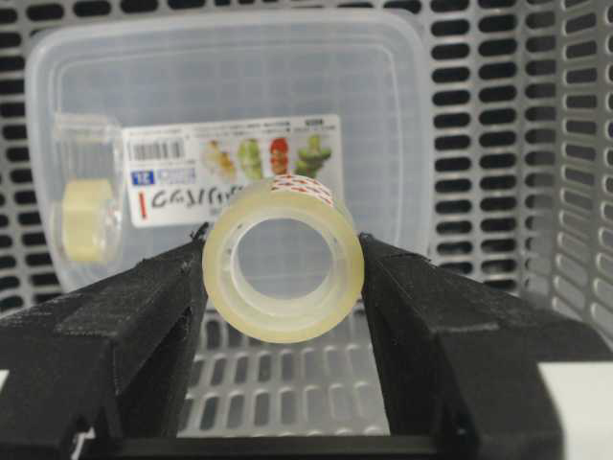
Question: What's the camera depth reading for the colourful printed label @ <231, 163>?
Answer: 32.1 centimeters.

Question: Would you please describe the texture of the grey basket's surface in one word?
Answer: Perforated

Question: Does the cellophane tape @ <284, 261> fall at a range of less than 70 centimeters from the camera? Yes or no?
Answer: Yes.

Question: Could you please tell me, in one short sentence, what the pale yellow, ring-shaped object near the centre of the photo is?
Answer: It is a roll of tape.

Question: I'm wondering how far the surface at <557, 128> is from the cellophane tape @ <284, 261>.
Answer: 19.2 centimeters.

Question: Is the surface at <91, 77> or the surface at <25, 203> the nearer one?
Answer: The surface at <91, 77>.

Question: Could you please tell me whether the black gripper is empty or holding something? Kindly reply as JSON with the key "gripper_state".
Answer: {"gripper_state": "holding something"}

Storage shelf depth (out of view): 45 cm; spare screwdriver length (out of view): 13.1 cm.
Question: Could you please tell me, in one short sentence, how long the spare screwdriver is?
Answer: The spare screwdriver is 13.1 cm long.

